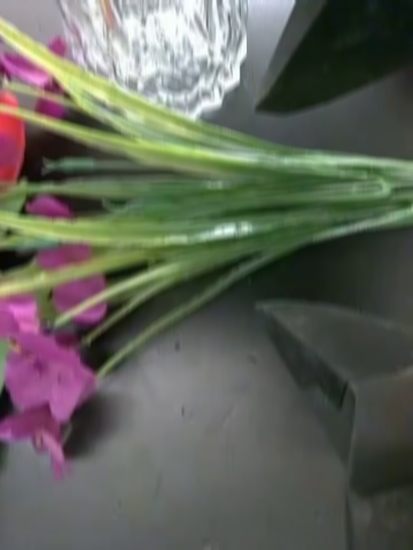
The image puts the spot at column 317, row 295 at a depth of 132 millimeters.
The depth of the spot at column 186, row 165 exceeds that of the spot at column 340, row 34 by 47 millimeters.
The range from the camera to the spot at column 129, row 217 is 117 millimeters.
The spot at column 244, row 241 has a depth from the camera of 112 millimeters.
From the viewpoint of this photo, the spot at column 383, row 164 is 112 millimeters away.
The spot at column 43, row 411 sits 127 millimeters from the camera.
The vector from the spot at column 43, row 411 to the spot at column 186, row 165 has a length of 93 millimeters.
